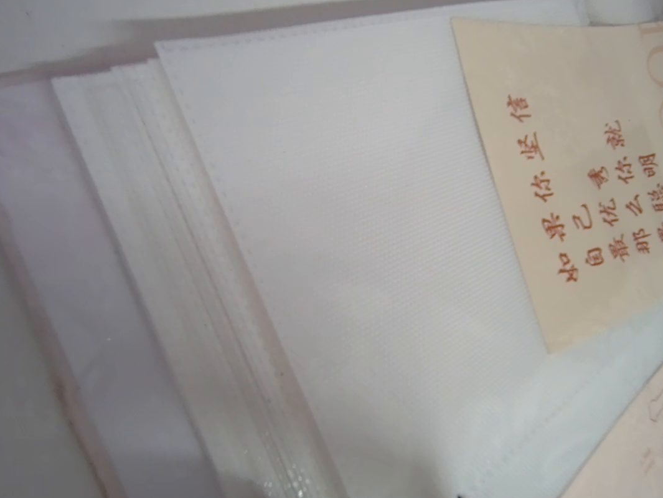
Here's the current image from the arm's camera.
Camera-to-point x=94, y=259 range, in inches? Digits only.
3.8

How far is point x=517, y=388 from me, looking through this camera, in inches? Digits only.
5.0

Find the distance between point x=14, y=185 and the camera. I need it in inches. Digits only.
3.7

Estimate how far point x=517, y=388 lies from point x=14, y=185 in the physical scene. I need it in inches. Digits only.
5.6

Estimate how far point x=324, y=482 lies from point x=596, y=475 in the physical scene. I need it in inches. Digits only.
3.6

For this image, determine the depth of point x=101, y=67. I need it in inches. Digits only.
4.0

